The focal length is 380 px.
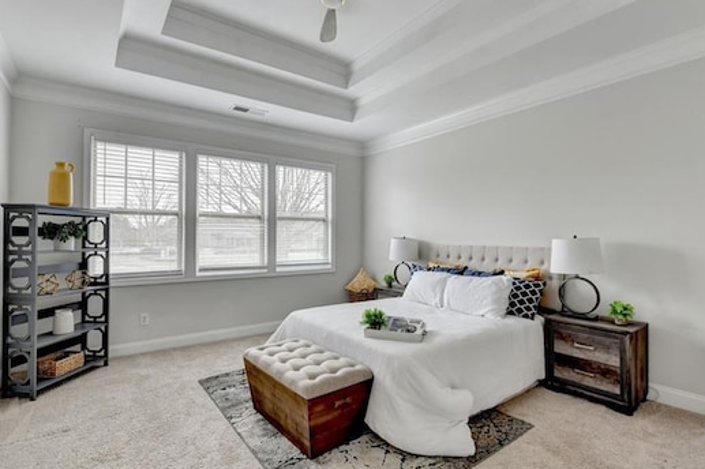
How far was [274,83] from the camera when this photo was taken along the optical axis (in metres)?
4.12

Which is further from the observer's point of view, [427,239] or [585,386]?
[427,239]

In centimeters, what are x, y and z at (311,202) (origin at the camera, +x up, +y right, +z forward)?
(46, -57, 556)

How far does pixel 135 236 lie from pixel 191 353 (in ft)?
4.60

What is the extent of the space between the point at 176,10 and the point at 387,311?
10.1ft

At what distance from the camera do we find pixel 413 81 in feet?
12.8

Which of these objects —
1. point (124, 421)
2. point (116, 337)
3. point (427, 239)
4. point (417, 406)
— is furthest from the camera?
point (427, 239)

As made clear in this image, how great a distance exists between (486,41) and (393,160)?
7.99 feet

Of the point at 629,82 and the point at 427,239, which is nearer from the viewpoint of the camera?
the point at 629,82

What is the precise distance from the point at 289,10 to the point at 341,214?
3084mm

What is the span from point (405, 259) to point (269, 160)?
2201 mm

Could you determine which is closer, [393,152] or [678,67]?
[678,67]

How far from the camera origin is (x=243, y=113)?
454cm

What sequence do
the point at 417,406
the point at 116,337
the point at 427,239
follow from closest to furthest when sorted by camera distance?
the point at 417,406
the point at 116,337
the point at 427,239

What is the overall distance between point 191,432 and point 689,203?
3852mm

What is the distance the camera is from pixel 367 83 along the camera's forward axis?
162 inches

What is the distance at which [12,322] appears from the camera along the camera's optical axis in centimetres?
321

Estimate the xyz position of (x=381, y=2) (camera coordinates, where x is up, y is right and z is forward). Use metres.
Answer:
(1.77, 0.23, 2.95)

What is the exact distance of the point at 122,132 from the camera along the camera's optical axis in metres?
4.17

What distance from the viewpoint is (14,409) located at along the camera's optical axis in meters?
2.84

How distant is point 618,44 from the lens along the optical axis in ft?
9.29

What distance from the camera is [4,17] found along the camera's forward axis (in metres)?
2.68

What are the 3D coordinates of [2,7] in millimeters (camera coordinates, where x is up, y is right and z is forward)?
(1432, -2205, 2561)
